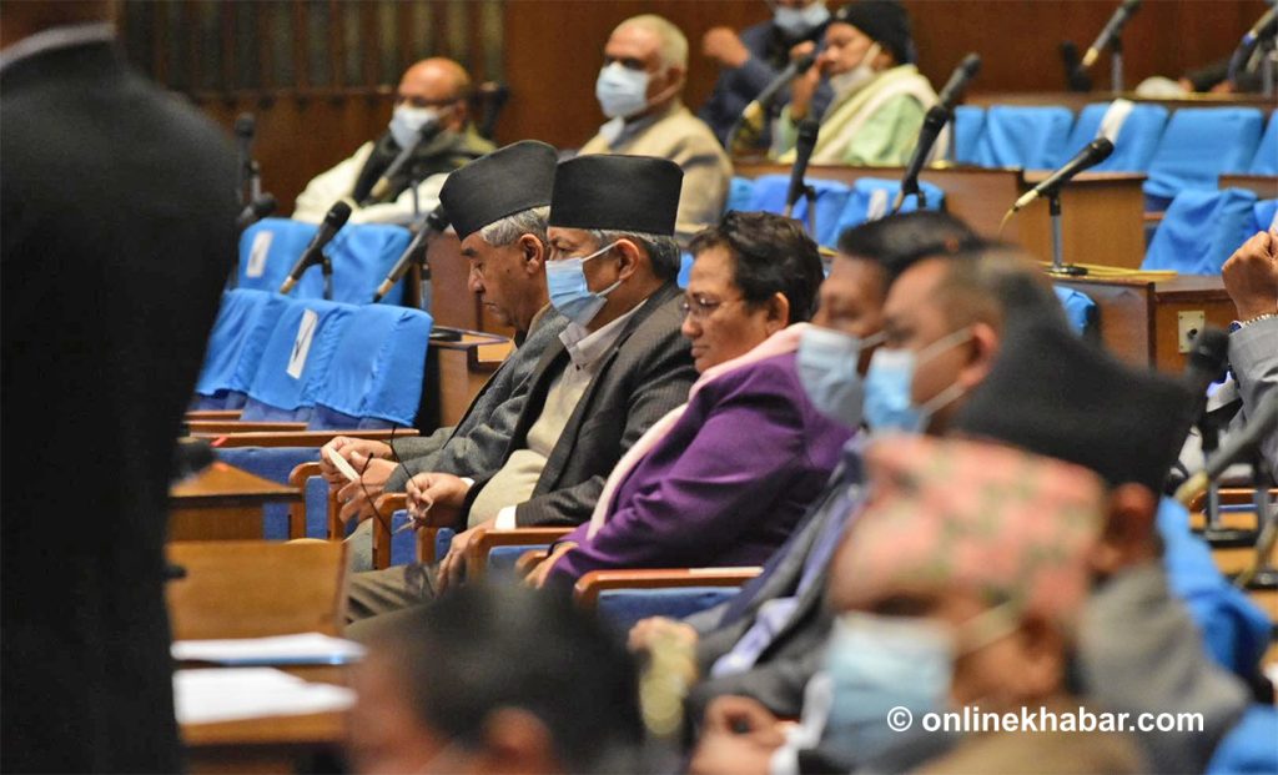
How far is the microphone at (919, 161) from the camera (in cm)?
1197.7
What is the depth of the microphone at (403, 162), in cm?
1590.6
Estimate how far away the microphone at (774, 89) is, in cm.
1775.0
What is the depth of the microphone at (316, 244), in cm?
1290.6
